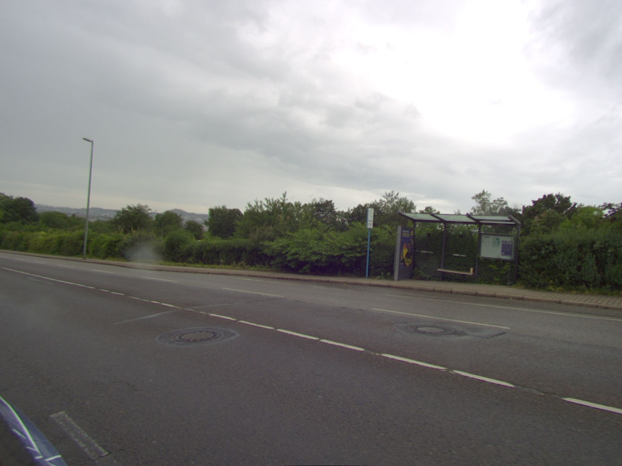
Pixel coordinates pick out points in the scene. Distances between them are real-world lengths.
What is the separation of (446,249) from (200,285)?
418 inches

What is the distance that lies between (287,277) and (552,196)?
65.4 meters

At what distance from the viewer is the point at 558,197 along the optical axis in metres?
66.2

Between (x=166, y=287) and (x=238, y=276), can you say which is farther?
(x=238, y=276)

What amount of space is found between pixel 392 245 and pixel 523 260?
576 centimetres

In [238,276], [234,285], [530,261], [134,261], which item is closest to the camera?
[234,285]

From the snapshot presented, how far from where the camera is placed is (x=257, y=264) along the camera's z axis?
22661 mm

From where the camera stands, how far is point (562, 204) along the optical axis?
6453cm

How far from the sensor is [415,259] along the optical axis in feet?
59.0

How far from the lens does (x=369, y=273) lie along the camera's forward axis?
713 inches

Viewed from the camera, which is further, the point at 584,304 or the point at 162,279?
the point at 162,279

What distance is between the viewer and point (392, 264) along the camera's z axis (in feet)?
60.3

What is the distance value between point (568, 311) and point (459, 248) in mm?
4610

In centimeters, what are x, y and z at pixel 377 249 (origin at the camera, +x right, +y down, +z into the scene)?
(315, 76, 1824)

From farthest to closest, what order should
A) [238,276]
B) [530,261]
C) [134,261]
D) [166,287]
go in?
[134,261]
[238,276]
[530,261]
[166,287]

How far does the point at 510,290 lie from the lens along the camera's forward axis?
13.1 metres

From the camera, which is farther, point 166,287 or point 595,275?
point 595,275

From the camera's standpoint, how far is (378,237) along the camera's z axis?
1885cm

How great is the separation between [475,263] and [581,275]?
3841 mm

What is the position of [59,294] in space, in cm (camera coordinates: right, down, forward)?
(-565, 135, 901)

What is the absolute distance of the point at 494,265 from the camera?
15535 mm

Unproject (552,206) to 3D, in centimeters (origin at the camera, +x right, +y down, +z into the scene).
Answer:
(4163, -455, 6490)

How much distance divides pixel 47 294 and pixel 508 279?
1514 centimetres
